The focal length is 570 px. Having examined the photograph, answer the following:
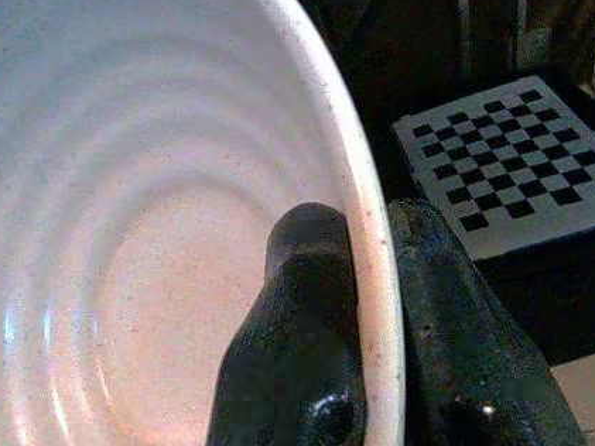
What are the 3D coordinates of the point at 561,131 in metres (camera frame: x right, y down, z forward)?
(0.403, -0.139, 0.855)

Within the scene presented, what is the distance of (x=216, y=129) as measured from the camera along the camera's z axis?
127 mm

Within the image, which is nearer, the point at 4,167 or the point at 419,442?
the point at 419,442

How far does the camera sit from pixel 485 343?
6.2 cm

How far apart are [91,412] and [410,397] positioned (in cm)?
11.1

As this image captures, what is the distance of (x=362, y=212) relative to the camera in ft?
0.21

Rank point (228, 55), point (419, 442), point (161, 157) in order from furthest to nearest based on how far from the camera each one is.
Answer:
point (161, 157) > point (228, 55) > point (419, 442)

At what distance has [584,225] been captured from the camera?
2.411 ft

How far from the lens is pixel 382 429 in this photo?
61 mm

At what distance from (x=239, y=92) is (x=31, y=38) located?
5.1 cm

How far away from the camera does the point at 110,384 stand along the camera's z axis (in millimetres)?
149

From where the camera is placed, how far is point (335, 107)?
2.62 inches

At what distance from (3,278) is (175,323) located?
0.164 feet

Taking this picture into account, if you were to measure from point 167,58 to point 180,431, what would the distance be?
85mm

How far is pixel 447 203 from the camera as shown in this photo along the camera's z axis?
0.82m

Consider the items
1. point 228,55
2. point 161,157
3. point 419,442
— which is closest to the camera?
point 419,442

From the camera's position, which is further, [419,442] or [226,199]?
[226,199]

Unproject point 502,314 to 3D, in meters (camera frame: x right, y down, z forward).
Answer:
(0.024, 0.011, 0.068)

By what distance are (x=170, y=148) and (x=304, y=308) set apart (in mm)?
81

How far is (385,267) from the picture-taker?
65 millimetres

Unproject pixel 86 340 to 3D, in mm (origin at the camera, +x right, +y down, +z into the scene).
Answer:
(-54, 30, 152)

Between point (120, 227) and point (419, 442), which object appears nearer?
point (419, 442)

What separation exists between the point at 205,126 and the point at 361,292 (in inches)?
2.94
